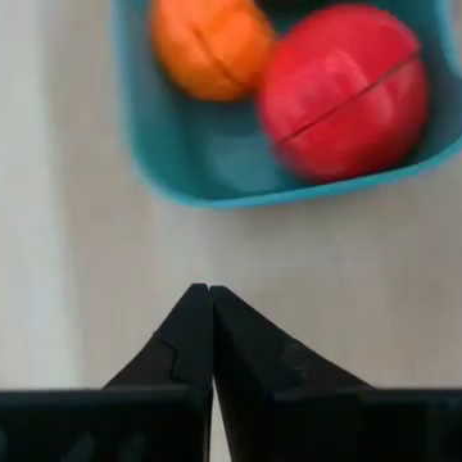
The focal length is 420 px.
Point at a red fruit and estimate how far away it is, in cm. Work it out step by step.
Position in the image: (344, 90)
Edge pixels: (259, 109), (425, 75)
Apparent size = √((425 − 259)² + (109 − 75)²) = 169 px
Actual size ≈ 5.0 cm
Distance from the camera = focal length × actual size / apparent size = 420 × 5.0 / 169 = 12.4 cm
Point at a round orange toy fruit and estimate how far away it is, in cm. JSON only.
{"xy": [213, 34], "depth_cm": 14.1}
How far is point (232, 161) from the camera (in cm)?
16.8
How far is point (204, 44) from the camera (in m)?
0.14
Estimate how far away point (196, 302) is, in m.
0.09
